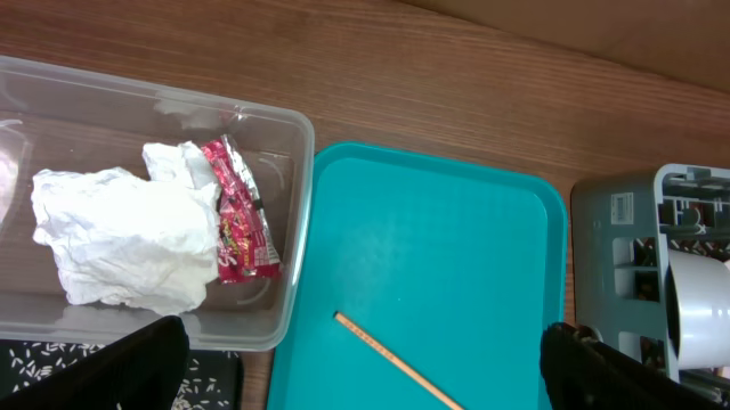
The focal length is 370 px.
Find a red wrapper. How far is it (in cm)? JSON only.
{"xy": [246, 252], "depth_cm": 35.0}
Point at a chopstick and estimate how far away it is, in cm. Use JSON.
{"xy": [340, 318], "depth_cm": 37.3}
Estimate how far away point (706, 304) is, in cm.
32.1
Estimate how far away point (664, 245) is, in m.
0.346
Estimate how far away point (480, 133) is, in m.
0.440
